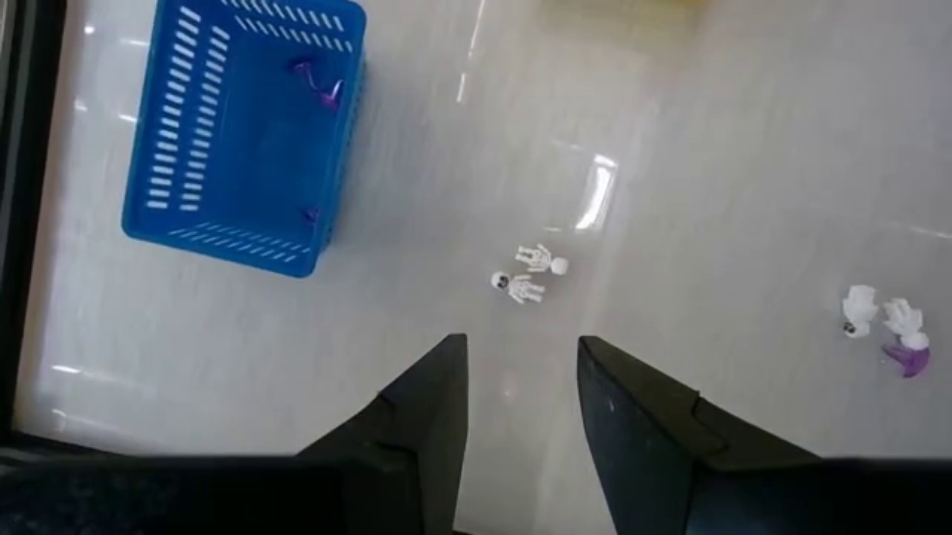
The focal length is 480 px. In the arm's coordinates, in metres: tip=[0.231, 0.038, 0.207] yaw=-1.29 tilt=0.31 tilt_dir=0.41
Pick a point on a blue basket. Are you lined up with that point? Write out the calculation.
Blue basket: at (256, 60)
Going straight down, the gripper lands at: (510, 286)
Gap right in the image ~ -0.163 m
Gap up in the image ~ 0.149 m
Image right, in the arm's axes = (cos(yaw), sin(yaw)) = (cos(-1.29), sin(-1.29)) = (0.277, -0.961)
Image up, in the arm's axes = (-sin(yaw), cos(yaw)) = (0.961, 0.277)
Move = gap right * image right + gap up * image up = -0.163 * (0.277, -0.961) + 0.149 * (0.961, 0.277) = (0.098, 0.198) m
Target = tip + move = (0.231, 0.038) + (0.098, 0.198) = (0.329, 0.236) m
Distance to move = sqrt(0.098**2 + 0.198**2) = 0.221 m
Lined up (within 0.02 m)? 0.221 >= 0.02, so no
